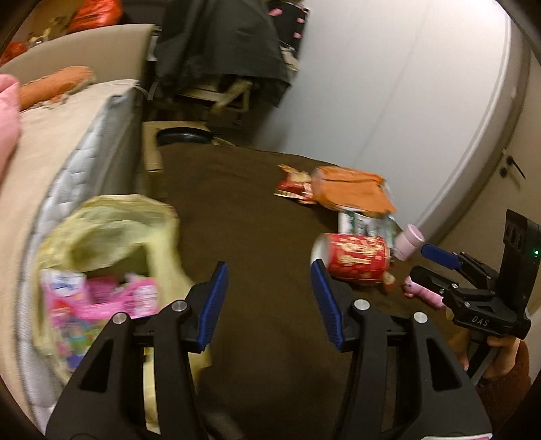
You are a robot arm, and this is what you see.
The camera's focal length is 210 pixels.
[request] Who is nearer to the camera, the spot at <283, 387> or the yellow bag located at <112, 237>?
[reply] The spot at <283, 387>.
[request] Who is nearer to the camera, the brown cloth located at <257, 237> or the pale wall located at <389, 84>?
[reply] The brown cloth.
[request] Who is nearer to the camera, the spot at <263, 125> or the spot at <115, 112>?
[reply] The spot at <115, 112>.
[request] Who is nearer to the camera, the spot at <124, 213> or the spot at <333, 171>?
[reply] The spot at <124, 213>.
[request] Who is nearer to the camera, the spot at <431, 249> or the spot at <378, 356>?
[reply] The spot at <378, 356>.
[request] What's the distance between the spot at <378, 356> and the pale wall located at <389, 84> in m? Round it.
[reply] 0.91 meters.
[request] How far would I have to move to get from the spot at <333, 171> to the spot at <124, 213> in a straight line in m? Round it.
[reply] 0.34 meters.
